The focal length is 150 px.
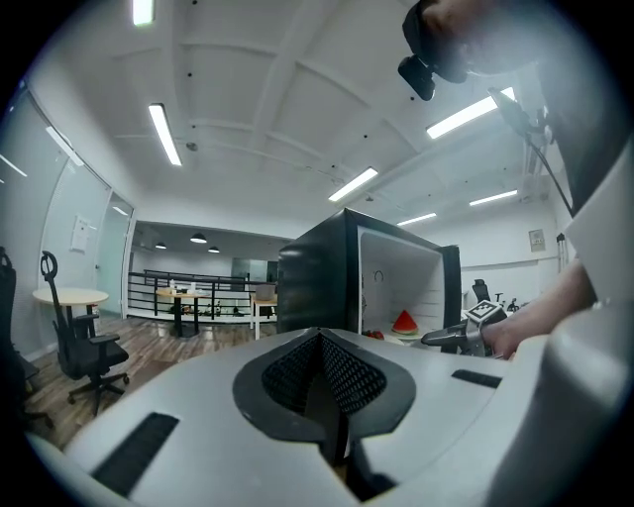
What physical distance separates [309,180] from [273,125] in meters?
1.69

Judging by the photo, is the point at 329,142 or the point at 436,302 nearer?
the point at 436,302

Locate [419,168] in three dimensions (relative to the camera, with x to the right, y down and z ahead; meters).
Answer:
(2.304, -1.987, 2.697)

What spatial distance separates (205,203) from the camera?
284.4cm

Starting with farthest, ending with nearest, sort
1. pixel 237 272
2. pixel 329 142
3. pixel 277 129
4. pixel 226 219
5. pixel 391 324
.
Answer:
pixel 237 272 → pixel 226 219 → pixel 329 142 → pixel 277 129 → pixel 391 324

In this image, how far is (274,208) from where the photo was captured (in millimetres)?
3644

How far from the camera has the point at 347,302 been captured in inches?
7.27

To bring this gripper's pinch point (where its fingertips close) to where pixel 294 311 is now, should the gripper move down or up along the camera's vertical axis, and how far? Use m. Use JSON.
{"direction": "down", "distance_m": 0.073}

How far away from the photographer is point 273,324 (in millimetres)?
3353

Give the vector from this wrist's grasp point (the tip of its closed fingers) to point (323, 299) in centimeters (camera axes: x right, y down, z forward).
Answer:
(0.2, 1.4, 12.0)

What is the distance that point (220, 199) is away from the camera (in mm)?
3007

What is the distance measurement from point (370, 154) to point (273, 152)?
2.08m

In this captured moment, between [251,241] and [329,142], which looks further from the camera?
[251,241]

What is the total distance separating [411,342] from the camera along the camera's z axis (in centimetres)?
32.4

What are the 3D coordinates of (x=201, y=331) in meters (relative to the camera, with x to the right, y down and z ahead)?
(-2.180, 1.408, 2.249)

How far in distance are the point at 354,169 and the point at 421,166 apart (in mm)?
1552

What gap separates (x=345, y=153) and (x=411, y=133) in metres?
1.37

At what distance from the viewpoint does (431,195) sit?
3451 millimetres

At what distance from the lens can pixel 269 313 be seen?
363.7 cm

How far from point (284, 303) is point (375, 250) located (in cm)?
27.6

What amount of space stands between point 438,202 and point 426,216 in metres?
0.79

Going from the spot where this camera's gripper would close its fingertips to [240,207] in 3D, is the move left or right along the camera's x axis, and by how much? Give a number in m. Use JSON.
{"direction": "left", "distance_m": 1.826}

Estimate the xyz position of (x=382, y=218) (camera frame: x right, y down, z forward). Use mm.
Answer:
(2382, -1399, 5074)

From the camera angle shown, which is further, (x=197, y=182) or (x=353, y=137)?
(x=197, y=182)

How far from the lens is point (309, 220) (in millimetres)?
4113

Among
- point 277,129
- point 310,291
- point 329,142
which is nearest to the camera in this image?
point 310,291

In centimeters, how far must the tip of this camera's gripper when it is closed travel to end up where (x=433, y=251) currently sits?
40.5
